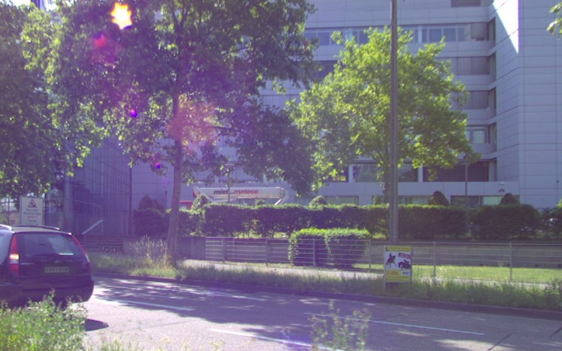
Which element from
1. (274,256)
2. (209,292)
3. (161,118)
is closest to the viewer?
(209,292)

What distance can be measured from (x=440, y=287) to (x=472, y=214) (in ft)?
56.9

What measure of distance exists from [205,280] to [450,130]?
2413cm

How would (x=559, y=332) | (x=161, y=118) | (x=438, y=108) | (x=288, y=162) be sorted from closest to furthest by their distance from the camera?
(x=559, y=332), (x=288, y=162), (x=161, y=118), (x=438, y=108)

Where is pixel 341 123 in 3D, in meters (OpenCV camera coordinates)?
(3.95, -3.45, 39.04)

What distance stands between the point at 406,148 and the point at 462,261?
41.6 ft

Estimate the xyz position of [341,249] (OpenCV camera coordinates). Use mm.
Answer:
(2596, 3233, 24773)

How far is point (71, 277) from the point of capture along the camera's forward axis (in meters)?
6.95

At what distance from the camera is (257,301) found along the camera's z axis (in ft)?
40.7

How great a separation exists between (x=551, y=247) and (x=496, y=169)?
3339 centimetres

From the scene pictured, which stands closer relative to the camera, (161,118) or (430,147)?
(161,118)

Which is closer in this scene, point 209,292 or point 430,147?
point 209,292

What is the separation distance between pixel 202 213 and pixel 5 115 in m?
11.5

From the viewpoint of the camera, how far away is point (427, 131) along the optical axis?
3730 centimetres

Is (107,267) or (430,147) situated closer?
(107,267)

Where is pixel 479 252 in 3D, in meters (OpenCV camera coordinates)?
(9.85, 3.88, 29.55)

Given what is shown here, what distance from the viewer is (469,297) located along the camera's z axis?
1261 centimetres

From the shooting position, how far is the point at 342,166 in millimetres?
35097

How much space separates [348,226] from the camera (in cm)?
3041

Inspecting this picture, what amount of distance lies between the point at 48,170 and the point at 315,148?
15671 mm

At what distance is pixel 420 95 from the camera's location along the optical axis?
35.1 meters

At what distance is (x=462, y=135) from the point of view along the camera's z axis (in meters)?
37.3

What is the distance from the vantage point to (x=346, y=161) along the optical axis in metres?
35.0
